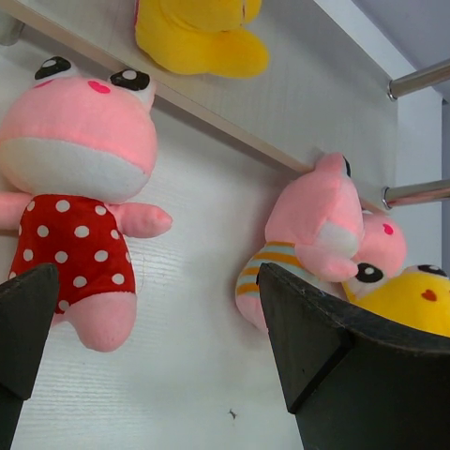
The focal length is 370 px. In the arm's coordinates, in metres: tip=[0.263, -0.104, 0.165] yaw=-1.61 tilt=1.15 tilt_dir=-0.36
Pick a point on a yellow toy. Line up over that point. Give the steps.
Yellow toy: at (191, 37)
Where the gripper would land: (79, 276)
Gap right in the picture ~ 0.052 m
Gap up in the picture ~ 0.152 m
Picture right, in the arm's axes = (cos(yaw), sin(yaw)) = (cos(-1.61), sin(-1.61)) = (-0.039, -0.999)
Picture up, in the arm's axes = (-sin(yaw), cos(yaw)) = (0.999, -0.039)
Move = gap right * picture right + gap up * picture up = 0.052 * (-0.039, -0.999) + 0.152 * (0.999, -0.039) = (0.150, -0.058) m
New position = tip + move = (0.263, -0.104) + (0.150, -0.058) = (0.413, -0.162) m
Length of the move = sqrt(0.150**2 + (-0.058)**2) = 0.161 m
Lined up already (within 0.02 m)? 0.161 >= 0.02, so no
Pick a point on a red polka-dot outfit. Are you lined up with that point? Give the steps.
Red polka-dot outfit: at (70, 232)
Where the gripper would land: (79, 276)
Gap right in the picture ~ -0.006 m
Gap up in the picture ~ 0.027 m
Picture right, in the arm's axes = (cos(yaw), sin(yaw)) = (cos(-1.61), sin(-1.61)) = (-0.039, -0.999)
Picture up, in the arm's axes = (-sin(yaw), cos(yaw)) = (0.999, -0.039)
Move = gap right * picture right + gap up * picture up = -0.006 * (-0.039, -0.999) + 0.027 * (0.999, -0.039) = (0.027, 0.005) m
New position = tip + move = (0.263, -0.104) + (0.027, 0.005) = (0.290, -0.099) m
Length of the move = sqrt(0.027**2 + 0.005**2) = 0.027 m
Lined up (within 0.02 m)? 0.027 >= 0.02, so no
